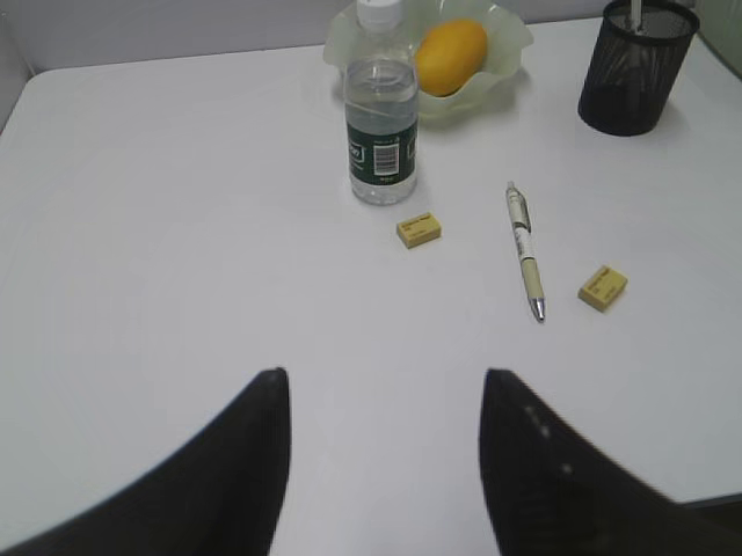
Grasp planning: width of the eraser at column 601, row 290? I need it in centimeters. 2.2 cm
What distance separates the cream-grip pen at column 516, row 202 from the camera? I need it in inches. 19.2 in
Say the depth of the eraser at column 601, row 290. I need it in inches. 16.5 in
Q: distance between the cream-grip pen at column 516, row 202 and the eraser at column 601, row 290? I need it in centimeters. 10.8 cm
